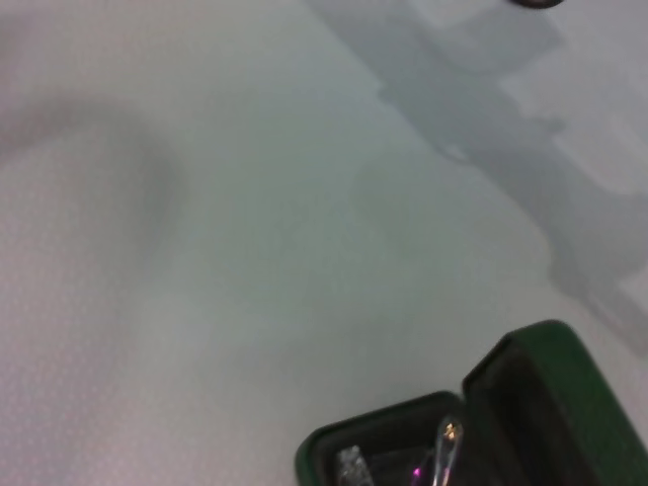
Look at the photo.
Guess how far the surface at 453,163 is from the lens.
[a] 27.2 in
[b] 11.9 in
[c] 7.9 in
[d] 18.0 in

b

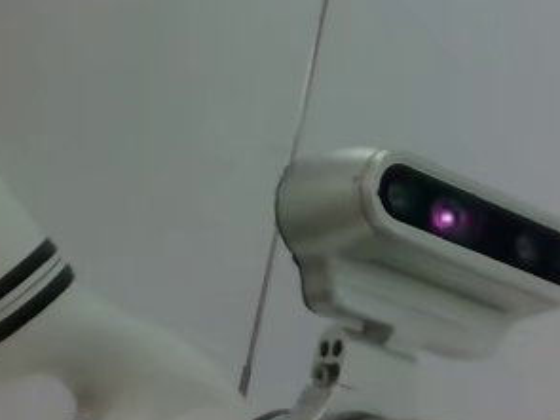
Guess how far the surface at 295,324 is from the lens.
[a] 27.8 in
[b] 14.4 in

a

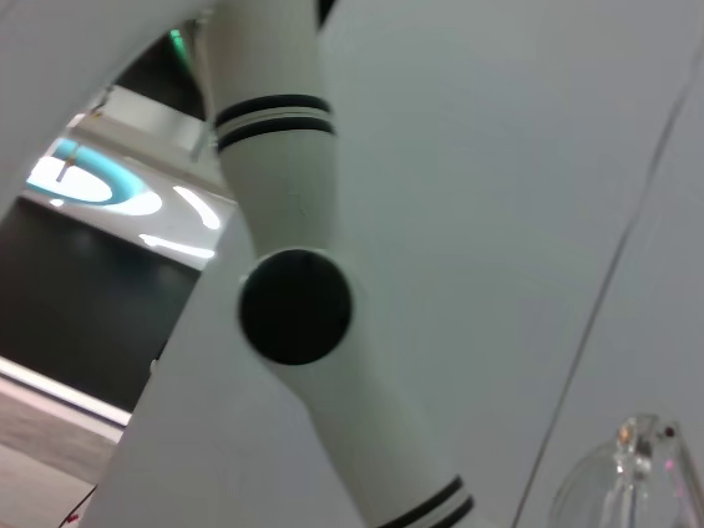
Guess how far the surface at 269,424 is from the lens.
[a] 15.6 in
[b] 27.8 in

b

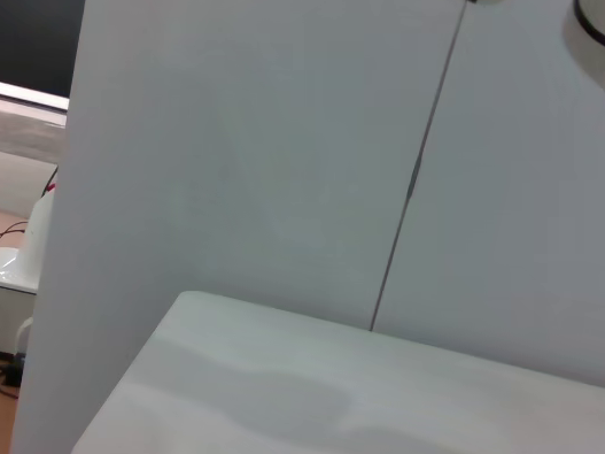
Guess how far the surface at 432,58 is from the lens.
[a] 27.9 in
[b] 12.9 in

a

